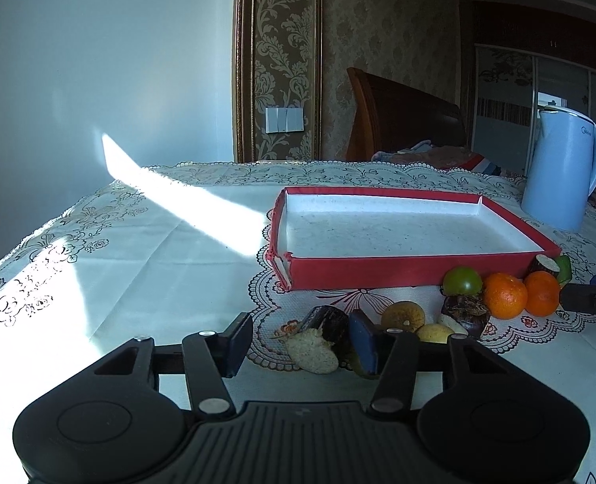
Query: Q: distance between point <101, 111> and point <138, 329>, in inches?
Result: 29.3 inches
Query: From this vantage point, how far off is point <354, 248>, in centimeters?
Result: 30.7 centimeters
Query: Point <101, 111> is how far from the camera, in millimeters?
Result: 625 millimeters
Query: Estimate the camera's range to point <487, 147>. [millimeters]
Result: 2990 millimeters
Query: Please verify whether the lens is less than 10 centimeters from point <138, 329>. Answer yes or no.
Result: no
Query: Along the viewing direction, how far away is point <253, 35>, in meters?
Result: 0.776 meters
